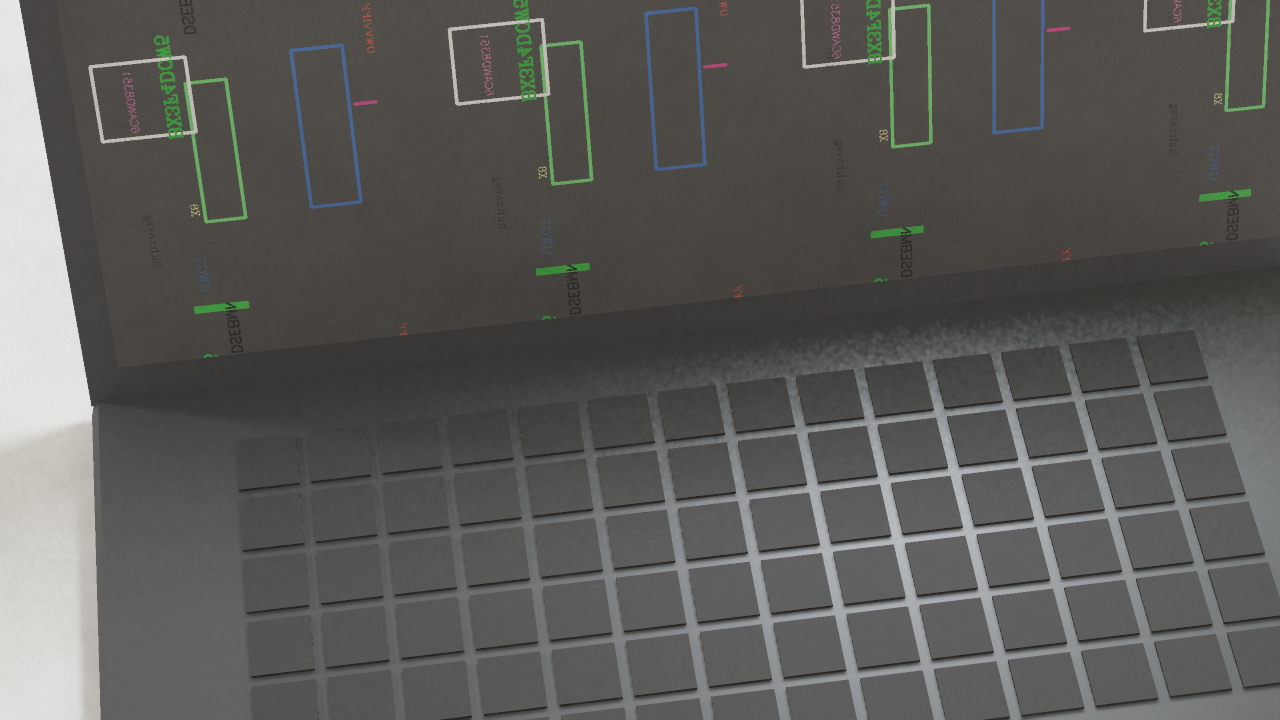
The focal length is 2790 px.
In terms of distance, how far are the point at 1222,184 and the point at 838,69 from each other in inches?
4.54

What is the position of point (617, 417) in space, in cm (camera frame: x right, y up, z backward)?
(-0.6, -1.5, -74.9)

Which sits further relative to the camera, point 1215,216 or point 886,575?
point 1215,216

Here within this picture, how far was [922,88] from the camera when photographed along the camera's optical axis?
0.741 meters

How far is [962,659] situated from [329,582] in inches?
6.43

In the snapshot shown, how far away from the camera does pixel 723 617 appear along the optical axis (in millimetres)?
712

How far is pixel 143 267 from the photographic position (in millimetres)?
737

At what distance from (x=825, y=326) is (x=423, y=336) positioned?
11.1cm

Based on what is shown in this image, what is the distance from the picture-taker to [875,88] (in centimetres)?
74.0

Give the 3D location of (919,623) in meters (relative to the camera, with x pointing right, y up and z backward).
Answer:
(0.071, -0.067, -0.712)

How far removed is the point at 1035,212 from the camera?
0.763 meters

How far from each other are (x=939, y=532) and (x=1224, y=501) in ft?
0.250

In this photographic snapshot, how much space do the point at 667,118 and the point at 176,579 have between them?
17.6cm

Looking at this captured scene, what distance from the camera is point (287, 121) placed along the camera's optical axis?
2.373 feet

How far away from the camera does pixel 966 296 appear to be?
77.3 cm

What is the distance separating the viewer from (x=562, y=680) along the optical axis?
70.2cm

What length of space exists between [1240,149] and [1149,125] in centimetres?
2.8

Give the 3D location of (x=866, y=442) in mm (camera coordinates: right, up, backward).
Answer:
(61, -22, -744)

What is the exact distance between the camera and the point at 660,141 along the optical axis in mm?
739
